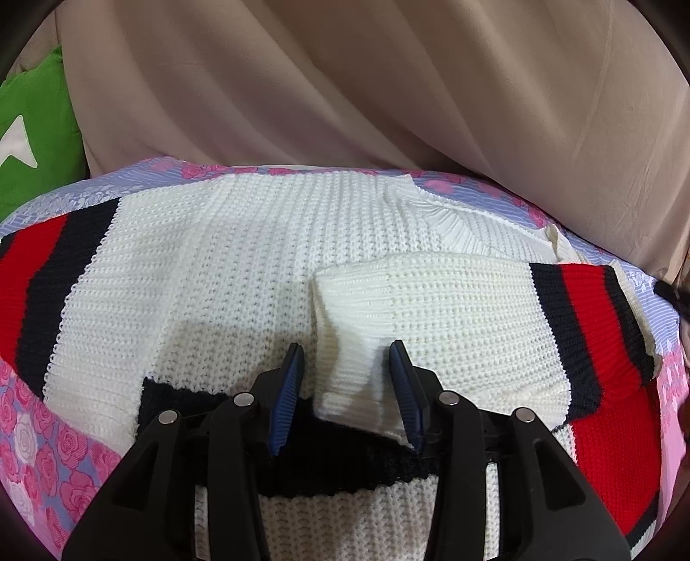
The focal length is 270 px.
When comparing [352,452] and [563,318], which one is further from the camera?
[563,318]

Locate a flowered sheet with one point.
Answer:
(56, 458)

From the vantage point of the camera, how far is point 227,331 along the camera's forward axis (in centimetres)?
11.9

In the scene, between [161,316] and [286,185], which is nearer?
[161,316]

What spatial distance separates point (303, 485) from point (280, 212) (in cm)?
15.3

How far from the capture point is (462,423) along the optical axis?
0.207 feet

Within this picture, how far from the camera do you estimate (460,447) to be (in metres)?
0.054

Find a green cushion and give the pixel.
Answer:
(30, 143)

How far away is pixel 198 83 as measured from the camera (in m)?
0.161

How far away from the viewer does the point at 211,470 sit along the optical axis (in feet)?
0.150

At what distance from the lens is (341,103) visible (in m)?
0.202

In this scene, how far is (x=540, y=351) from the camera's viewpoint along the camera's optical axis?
0.434ft

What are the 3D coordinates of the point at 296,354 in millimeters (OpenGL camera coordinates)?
(-20, -30, -107)

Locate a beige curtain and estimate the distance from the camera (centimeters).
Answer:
(388, 86), 17.1 centimeters

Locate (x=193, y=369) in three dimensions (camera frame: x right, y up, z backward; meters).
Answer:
(-0.070, -0.041, -0.106)

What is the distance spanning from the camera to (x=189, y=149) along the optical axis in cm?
23.2

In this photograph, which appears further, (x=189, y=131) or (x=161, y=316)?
(x=189, y=131)

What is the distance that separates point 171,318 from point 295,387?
0.249ft

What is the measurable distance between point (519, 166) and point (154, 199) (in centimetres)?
31.5

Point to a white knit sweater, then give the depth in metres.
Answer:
[242, 276], 0.136 metres

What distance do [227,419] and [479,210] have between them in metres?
0.239
